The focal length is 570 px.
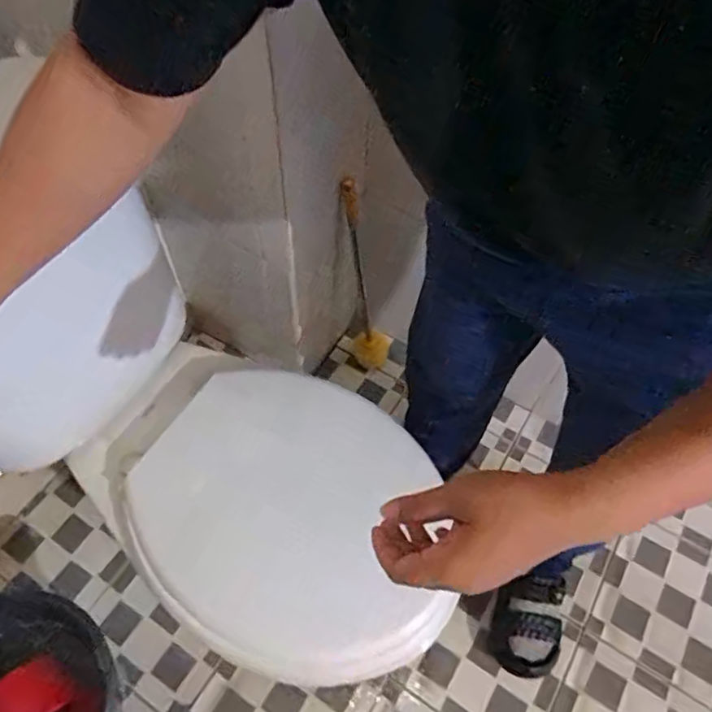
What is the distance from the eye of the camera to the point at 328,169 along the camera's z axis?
87.8 centimetres

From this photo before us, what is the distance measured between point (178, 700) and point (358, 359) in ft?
2.321

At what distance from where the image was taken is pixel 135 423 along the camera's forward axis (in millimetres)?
784

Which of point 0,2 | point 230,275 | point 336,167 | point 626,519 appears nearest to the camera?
point 626,519

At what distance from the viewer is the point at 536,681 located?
92.8 centimetres

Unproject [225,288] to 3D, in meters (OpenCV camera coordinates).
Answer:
(-0.275, -0.143, 1.197)

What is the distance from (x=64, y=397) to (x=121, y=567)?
1.615 feet

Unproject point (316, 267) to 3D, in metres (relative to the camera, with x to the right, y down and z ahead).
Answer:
(-0.067, -0.152, 0.968)

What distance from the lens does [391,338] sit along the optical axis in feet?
4.136

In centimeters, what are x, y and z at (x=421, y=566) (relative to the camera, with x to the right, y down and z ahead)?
(3.9, 12.6, 34.0)

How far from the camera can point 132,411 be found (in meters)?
0.796

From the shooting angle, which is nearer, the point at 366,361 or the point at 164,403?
the point at 164,403

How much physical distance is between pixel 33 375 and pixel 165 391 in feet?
0.618

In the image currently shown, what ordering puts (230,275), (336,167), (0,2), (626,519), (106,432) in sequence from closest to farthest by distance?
(626,519)
(0,2)
(106,432)
(336,167)
(230,275)

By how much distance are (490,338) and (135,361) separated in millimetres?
458

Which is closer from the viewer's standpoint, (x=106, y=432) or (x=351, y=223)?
(x=106, y=432)

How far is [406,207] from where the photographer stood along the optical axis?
1007 millimetres

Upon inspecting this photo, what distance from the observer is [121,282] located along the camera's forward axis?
27.32 inches

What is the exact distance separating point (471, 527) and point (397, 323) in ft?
3.150

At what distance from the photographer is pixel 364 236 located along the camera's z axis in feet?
3.268

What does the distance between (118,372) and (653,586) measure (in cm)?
95.7

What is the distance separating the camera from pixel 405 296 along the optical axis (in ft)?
4.159

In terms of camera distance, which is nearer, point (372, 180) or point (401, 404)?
point (372, 180)
